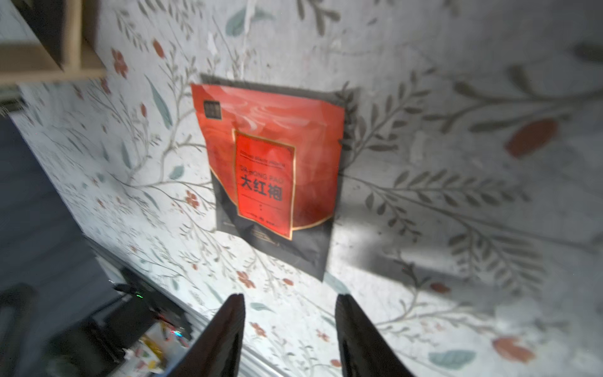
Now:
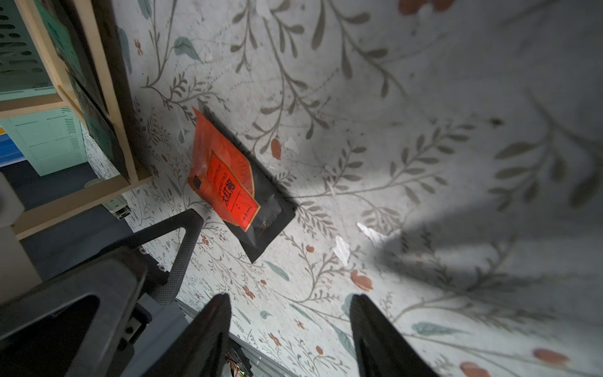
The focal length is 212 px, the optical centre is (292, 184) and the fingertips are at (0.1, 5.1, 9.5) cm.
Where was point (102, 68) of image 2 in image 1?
out of view
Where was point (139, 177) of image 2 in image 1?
[82, 64]
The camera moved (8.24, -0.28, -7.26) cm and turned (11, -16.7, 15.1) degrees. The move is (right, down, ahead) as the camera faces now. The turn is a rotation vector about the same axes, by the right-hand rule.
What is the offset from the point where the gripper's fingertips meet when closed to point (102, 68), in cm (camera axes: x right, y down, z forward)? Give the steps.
Same point in image 1: out of view, so can't triangulate
Depth ≈ 15.8 cm
Right of the camera ≈ -14.2 cm
Down from the camera ≈ -8.1 cm
From the fingertips = (right, down, depth) - fingertips = (-14.2, -8.1, 15.8) - (0.1, 5.1, 9.5) = (-14.3, -13.2, 6.3) cm
Between the fingers? no
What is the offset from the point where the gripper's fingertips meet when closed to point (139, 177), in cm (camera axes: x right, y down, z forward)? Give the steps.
Same point in image 1: (82, 64)
Lens distortion: small
Without the rotation = (82, 64) rotated by (-11, 16.7, -15.1) degrees = (174, 167)
Shift in x = 174 - 139 = 35 px
Pixels from centre = 174 - 292 = -118 px
Depth = (focal length * move right - pixels from centre * move ahead) / shift = (212 * 8.24 - (-118) * (-7.26)) / 35 = (1746.88 - 856.68) / 35 = 890.2 / 35 = 25.4 cm
Right of the camera = (x - centre x) * depth / focal length = (139 - 292) * 25.4 / 212 = -18.3 cm
Down from the camera = (y - centre y) * depth / focal length = (177 - 184) * 25.4 / 212 = -0.8 cm
From the fingertips = (right, down, depth) - fingertips = (-18.3, -0.8, 25.4) - (0.1, 5.1, 9.5) = (-18.4, -5.9, 15.9) cm
Between the fingers? no
